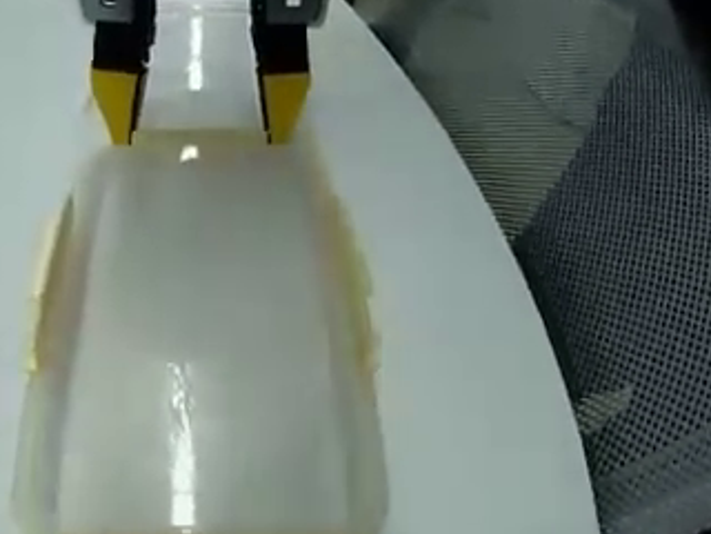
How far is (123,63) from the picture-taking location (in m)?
0.178

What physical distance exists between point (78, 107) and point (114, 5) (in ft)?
0.300

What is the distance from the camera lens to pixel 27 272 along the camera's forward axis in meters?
0.152

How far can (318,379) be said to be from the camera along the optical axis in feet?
0.506

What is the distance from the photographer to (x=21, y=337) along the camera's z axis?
134 mm

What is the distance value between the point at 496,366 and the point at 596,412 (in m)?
0.060

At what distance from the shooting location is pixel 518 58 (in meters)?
0.304

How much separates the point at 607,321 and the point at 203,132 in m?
0.220

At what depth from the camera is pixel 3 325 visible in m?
0.135

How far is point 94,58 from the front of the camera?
173mm

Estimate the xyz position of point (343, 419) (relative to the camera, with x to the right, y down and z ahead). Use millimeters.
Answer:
(-3, 49, 148)

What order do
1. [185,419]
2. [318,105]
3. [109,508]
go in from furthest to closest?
[318,105], [185,419], [109,508]

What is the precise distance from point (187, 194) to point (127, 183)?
30 millimetres

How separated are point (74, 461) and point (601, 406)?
212 millimetres

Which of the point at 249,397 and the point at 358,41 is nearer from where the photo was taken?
the point at 249,397

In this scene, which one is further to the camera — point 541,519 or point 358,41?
point 358,41

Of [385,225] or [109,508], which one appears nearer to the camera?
[109,508]

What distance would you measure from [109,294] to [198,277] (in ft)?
0.111

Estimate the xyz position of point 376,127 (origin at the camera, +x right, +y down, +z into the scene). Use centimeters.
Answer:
(1.6, -8.1, 26.9)

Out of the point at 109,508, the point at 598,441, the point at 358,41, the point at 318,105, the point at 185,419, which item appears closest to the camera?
the point at 109,508

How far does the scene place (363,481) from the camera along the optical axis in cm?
13.7

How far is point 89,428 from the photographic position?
0.398 ft

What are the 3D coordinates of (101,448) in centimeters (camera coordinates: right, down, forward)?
(-7.5, 5.4, 11.8)
